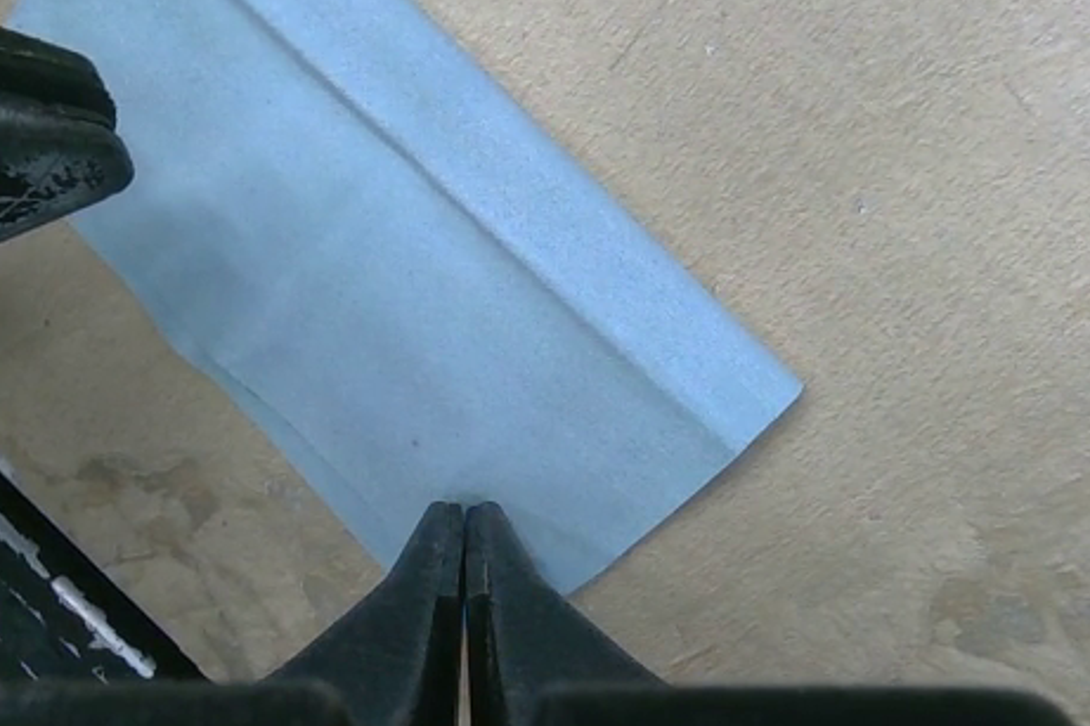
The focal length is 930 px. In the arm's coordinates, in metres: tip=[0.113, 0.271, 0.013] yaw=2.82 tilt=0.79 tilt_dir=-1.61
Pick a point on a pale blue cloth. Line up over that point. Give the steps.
Pale blue cloth: at (348, 228)
Where the gripper would land: (470, 517)
Gap right in the picture: about -0.020 m
Gap up in the picture: about 0.047 m
Picture right, in the arm's axes = (cos(yaw), sin(yaw)) = (cos(2.82), sin(2.82)) = (-0.949, 0.316)
Picture up, in the arm's axes = (-sin(yaw), cos(yaw)) = (-0.316, -0.949)
Move = gap right * picture right + gap up * picture up = -0.020 * (-0.949, 0.316) + 0.047 * (-0.316, -0.949) = (0.004, -0.051) m
Target = tip + move = (0.113, 0.271) + (0.004, -0.051) = (0.117, 0.220) m
Length of the move = sqrt(0.004^2 + (-0.051)^2) = 0.051 m
Lined up before the move (within 0.02 m)? 0.051 >= 0.02, so no
